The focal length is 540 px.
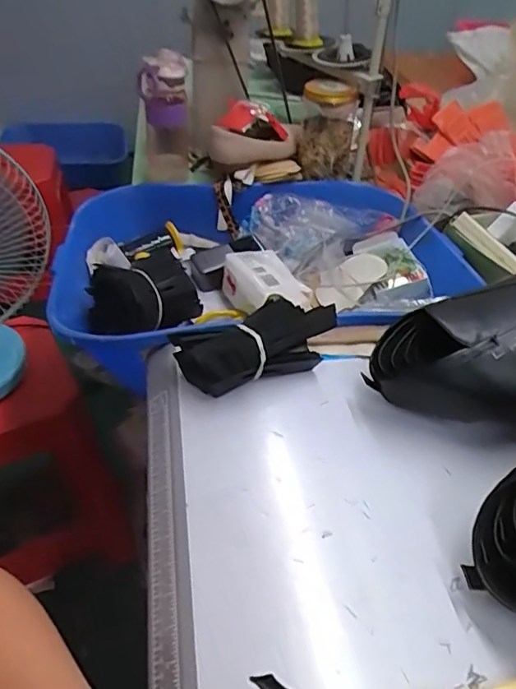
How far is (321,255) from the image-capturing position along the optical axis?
1033 millimetres

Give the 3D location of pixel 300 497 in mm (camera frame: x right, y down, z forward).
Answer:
(39, 142, 504)

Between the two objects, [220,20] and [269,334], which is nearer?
[269,334]

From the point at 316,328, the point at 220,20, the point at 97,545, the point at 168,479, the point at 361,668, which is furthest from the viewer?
the point at 97,545

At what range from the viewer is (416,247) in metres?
0.966

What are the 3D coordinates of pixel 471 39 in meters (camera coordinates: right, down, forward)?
(0.711, -1.018, 1.810)

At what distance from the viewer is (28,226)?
81.7 cm

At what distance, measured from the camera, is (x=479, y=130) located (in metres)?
1.148

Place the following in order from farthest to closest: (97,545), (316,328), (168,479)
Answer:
(97,545)
(316,328)
(168,479)

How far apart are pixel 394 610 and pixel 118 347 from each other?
41.0 centimetres

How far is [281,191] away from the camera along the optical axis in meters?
1.077

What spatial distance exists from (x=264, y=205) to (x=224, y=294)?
0.666ft

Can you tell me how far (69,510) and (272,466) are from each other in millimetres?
833

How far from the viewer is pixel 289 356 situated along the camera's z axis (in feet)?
2.000

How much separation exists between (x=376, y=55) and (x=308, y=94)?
0.487ft

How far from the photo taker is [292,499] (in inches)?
19.81

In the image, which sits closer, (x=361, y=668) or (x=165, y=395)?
(x=361, y=668)

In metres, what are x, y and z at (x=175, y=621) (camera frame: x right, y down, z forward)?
(-0.064, 0.216, 0.424)

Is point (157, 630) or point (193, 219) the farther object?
point (193, 219)

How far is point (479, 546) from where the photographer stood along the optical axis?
0.439 m

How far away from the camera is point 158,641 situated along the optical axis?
418mm

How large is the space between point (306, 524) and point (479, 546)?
0.143 metres

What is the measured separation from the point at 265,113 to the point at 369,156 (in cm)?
22.7
